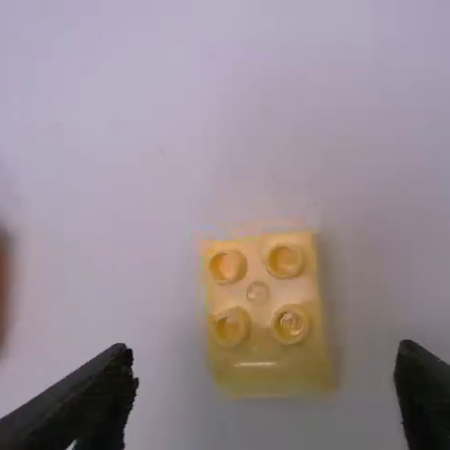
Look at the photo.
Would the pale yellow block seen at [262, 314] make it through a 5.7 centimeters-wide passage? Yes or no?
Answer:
yes
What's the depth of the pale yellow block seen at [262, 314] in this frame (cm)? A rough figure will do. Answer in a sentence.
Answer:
It's roughly 10 centimeters from the lens.
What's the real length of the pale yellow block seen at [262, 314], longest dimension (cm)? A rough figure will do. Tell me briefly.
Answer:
Around 4 centimeters long.
